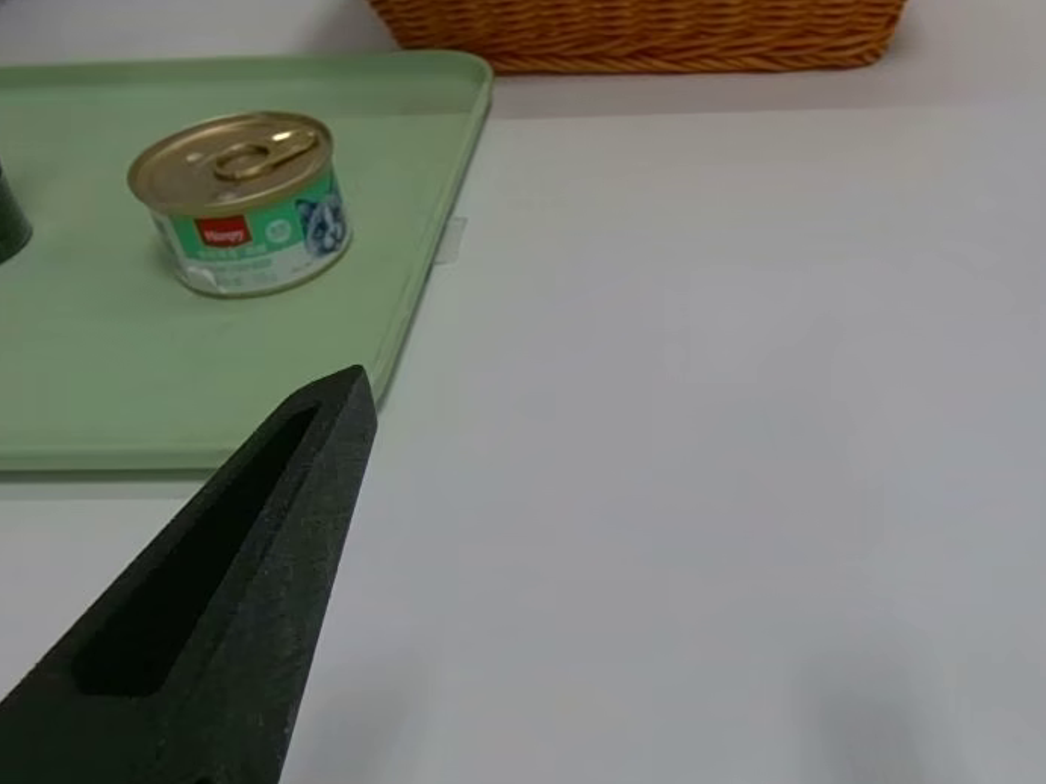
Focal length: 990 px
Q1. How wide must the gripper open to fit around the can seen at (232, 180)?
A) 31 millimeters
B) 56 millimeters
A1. B)

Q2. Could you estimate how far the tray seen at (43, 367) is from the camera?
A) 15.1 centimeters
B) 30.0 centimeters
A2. B)

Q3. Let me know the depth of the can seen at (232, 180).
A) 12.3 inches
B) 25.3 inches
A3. A)

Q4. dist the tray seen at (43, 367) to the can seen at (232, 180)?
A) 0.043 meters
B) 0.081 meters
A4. B)

